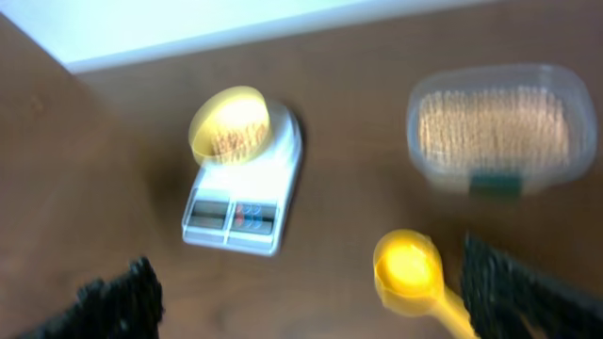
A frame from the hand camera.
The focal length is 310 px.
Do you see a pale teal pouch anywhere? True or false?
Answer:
false
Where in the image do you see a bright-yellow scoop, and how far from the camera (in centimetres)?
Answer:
(406, 268), 30.7 centimeters
